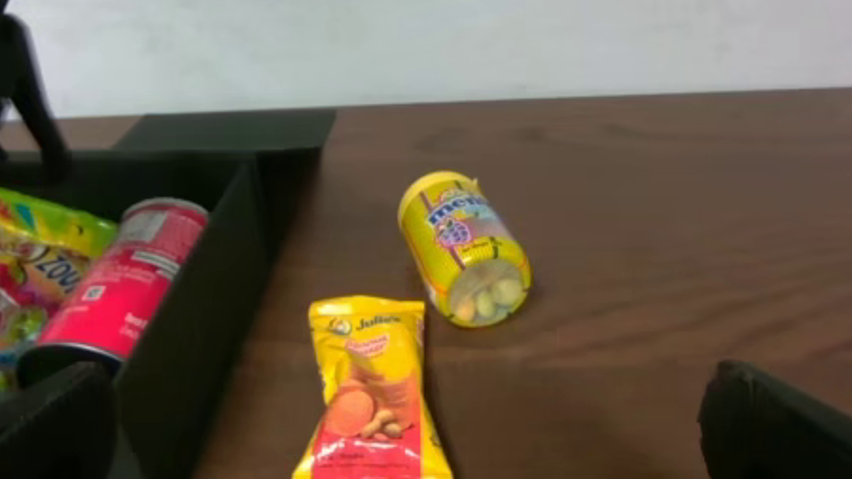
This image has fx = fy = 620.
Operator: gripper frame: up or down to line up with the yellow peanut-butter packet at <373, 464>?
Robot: Go down.
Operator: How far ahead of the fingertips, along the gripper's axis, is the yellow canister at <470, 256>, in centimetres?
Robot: Approx. 19.7 cm.
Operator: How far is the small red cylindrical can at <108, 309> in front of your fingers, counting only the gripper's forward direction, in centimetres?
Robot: 14.9 cm from the fingertips.
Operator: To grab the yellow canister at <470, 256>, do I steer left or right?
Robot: right
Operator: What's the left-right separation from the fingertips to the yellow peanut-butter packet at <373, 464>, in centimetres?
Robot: 1.1 cm to the left, more or less.
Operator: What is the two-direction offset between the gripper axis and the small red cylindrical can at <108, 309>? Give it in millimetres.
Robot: Move the gripper 129 mm to the left and 90 mm down.
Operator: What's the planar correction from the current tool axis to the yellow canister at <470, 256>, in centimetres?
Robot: The sideways and vertical offset from the gripper's axis to the yellow canister at <470, 256> is 3.5 cm to the right and 9.1 cm down.
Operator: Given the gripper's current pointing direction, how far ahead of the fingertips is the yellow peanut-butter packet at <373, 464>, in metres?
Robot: 0.108 m in the pointing direction.
